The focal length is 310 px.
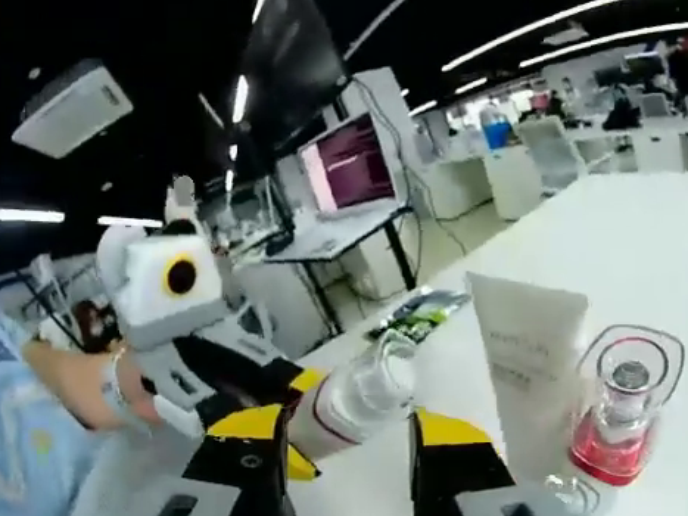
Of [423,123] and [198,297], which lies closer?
[198,297]

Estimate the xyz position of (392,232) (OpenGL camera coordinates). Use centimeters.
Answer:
(14.5, 7.7, -91.9)

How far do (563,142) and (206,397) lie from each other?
2.017 m

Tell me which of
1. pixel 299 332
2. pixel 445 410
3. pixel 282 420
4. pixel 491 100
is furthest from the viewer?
pixel 491 100

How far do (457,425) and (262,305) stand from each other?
1.501 meters

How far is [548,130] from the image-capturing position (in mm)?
1465

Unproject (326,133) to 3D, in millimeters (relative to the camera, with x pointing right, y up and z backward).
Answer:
(-50, 347, -820)

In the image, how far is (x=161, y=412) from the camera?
0.454ft

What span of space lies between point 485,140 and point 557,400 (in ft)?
10.220

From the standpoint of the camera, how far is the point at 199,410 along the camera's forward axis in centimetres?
13.5

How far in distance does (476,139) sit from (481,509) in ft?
10.670

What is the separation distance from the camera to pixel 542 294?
0.093m

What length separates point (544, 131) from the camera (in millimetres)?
1508

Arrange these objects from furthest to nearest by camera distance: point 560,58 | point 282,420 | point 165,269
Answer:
point 560,58 > point 165,269 > point 282,420

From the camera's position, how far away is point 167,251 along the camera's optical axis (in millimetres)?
169

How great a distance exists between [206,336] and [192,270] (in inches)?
1.85

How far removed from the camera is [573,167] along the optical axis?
145.4cm

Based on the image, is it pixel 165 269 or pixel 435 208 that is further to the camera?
pixel 435 208

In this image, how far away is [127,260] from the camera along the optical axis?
0.162 meters

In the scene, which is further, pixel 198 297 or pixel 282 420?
pixel 198 297

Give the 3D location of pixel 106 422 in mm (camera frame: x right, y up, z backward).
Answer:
(-208, -140, -184)

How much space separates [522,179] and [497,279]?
2800 mm

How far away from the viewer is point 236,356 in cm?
18.6
